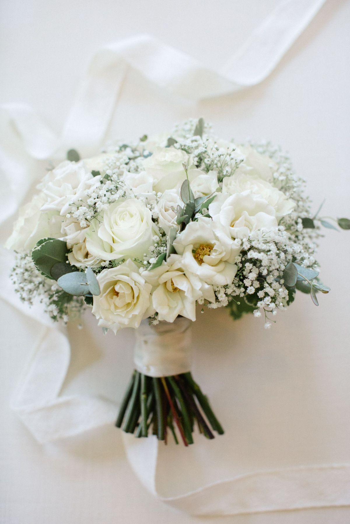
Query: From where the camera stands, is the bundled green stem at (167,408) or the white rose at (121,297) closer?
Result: the white rose
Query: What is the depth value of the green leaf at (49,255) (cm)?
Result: ~38 cm
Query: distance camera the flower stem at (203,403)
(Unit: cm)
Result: ~49 cm
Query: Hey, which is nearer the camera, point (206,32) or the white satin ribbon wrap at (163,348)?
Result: the white satin ribbon wrap at (163,348)
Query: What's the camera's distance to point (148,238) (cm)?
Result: ~36 cm
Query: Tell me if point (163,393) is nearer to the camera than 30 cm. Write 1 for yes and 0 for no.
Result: 0
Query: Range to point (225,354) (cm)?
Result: ~52 cm
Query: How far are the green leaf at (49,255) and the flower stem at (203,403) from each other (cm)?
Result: ~22 cm
